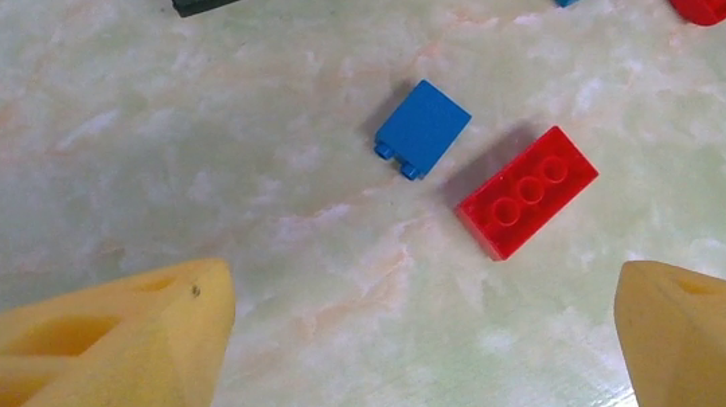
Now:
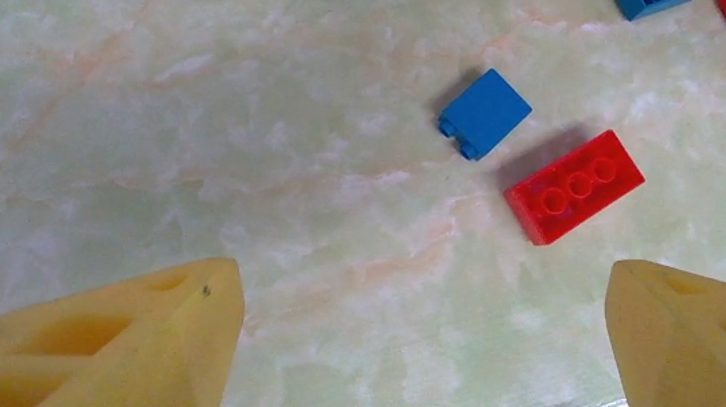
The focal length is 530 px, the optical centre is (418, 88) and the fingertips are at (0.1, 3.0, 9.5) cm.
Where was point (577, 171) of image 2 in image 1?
[526, 176]
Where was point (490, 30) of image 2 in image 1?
[418, 38]
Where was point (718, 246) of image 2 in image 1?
[686, 228]
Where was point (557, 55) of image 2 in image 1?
[492, 54]
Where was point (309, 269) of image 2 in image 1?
[254, 327]
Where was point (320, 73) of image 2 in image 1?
[241, 111]
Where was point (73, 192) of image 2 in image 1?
out of view
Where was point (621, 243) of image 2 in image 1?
[586, 243]
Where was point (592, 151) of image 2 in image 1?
[539, 152]
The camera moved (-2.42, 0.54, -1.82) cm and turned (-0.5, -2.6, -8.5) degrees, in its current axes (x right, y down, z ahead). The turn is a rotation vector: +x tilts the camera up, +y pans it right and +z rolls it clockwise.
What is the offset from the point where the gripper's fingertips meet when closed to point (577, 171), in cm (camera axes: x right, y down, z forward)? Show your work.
Match in image 1: (526, 176)
Lens distortion: small
Without the rotation = (526, 176) rotated by (0.5, 2.6, 8.5) degrees = (537, 189)
Parallax in x = 537 - 577 = -40 px
Pixels from centre = 537 - 418 = 119 px
Depth = (focal length * move right - pixels from centre * move ahead) / parallax = (530 * (-2.42) - 119 * (-1.82)) / (-40) = (-1282.6 - (-216.58)) / (-40) = -1066.02 / (-40) = 26.7 cm
Right of the camera = (x - centre x) * depth / focal length = (577 - 418) * 26.7 / 530 = 8.0 cm
Down from the camera = (y - centre y) * depth / focal length = (171 - 88) * 26.7 / 530 = 4.2 cm
Offset = (right, down, depth) - fingertips = (8.0, 4.2, 26.7) - (0.1, 3.0, 9.5) = (7.9, 1.2, 17.2) cm
Between the fingers? no
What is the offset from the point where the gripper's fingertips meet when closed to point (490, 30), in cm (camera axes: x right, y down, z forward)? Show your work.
Match in image 1: (418, 38)
Lens distortion: small
Without the rotation = (418, 38) rotated by (0.5, 2.6, 8.5) degrees = (450, 36)
Parallax in x = 450 - 490 = -40 px
Pixels from centre = 450 - 418 = 32 px
Depth = (focal length * move right - pixels from centre * move ahead) / parallax = (530 * (-2.42) - 32 * (-1.82)) / (-40) = (-1282.6 - (-58.24)) / (-40) = -1224.36 / (-40) = 30.6 cm
Right of the camera = (x - centre x) * depth / focal length = (490 - 418) * 30.6 / 530 = 4.2 cm
Down from the camera = (y - centre y) * depth / focal length = (30 - 88) * 30.6 / 530 = -3.3 cm
Offset = (right, down, depth) - fingertips = (4.2, -3.3, 30.6) - (0.1, 3.0, 9.5) = (4.1, -6.3, 21.1) cm
Between the fingers? no
